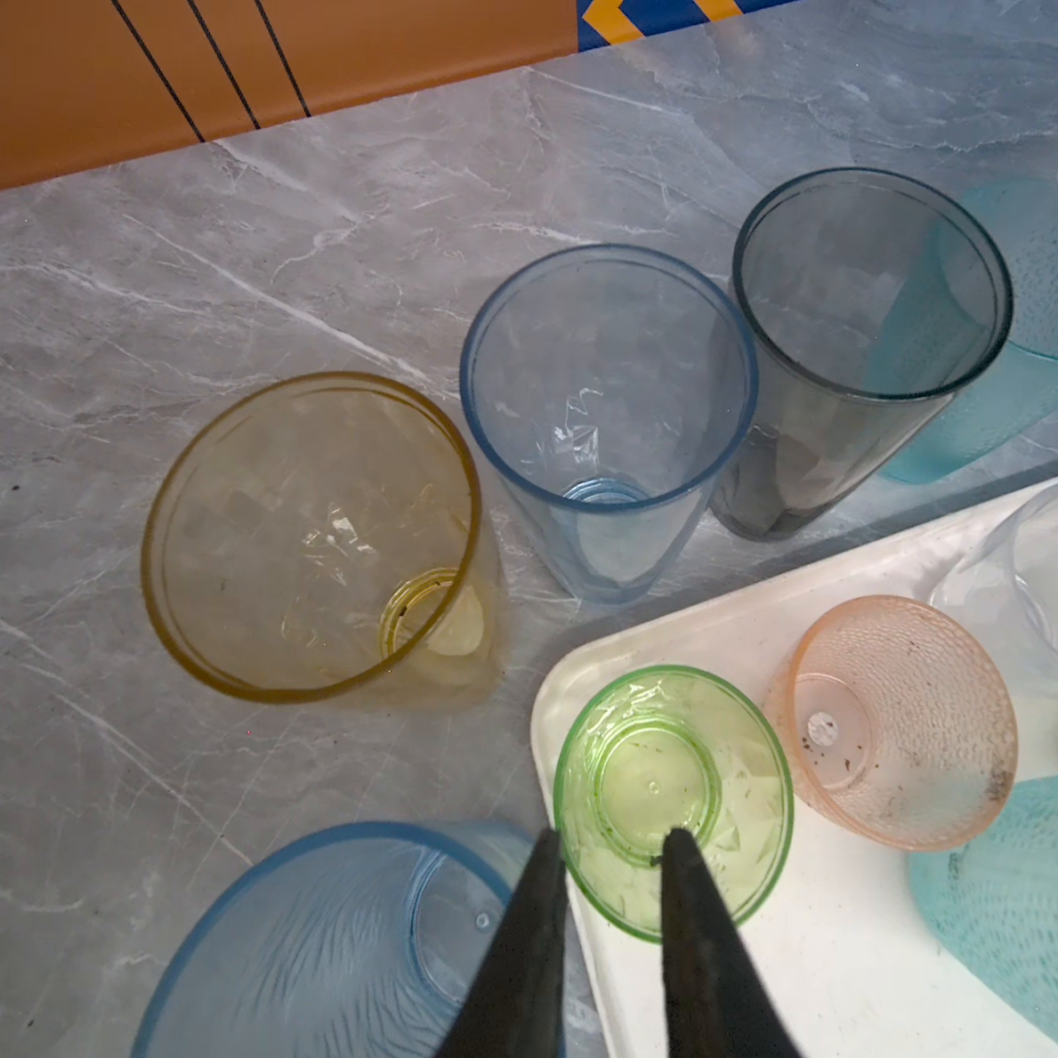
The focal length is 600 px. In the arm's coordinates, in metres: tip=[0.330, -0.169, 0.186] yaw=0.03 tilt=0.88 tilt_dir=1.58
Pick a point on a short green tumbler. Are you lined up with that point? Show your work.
Short green tumbler: pixel (642, 787)
Going straight down, the gripper lands at: (603, 829)
Offset right in the image: about 0.016 m
Offset up in the image: about 0.015 m
Image right, in the arm's axes = (cos(yaw), sin(yaw)) = (cos(0.03), sin(0.03)) = (1.000, 0.030)
Image up, in the arm's axes = (-sin(yaw), cos(yaw)) = (-0.030, 1.000)
Move = offset right * image right + offset up * image up = 0.016 * (1.000, 0.030) + 0.015 * (-0.030, 1.000) = (0.016, 0.015) m
New position = tip + move = (0.330, -0.169) + (0.016, 0.015) = (0.346, -0.154) m
Distance to move = sqrt(0.016^2 + 0.015^2) = 0.022 m
Lined up (within 0.02 m)? 0.022 >= 0.02, so no
